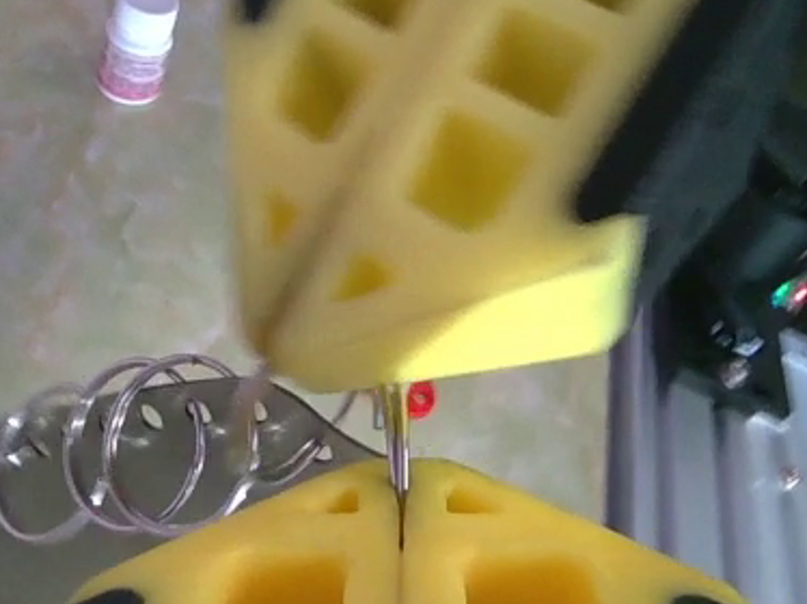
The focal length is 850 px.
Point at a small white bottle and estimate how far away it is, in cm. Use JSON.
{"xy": [141, 26], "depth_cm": 35.5}
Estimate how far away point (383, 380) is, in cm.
8.9
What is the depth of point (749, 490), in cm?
36.8
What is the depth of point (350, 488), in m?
0.083
